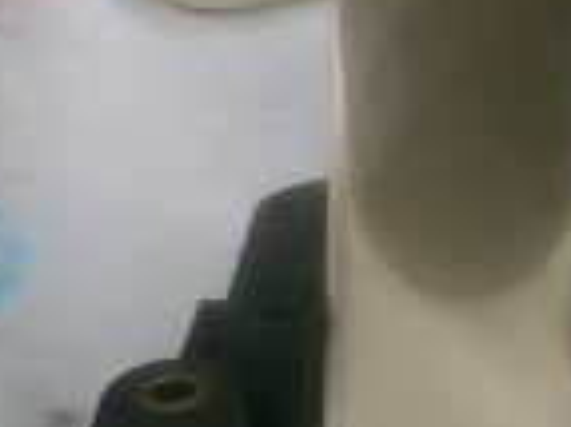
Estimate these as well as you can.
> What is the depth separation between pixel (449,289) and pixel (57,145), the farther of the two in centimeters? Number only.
19.6
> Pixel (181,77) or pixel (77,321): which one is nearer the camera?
pixel (77,321)
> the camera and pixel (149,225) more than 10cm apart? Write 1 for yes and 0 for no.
1
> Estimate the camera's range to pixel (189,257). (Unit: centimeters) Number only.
25.9
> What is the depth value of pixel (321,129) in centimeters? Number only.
29.2
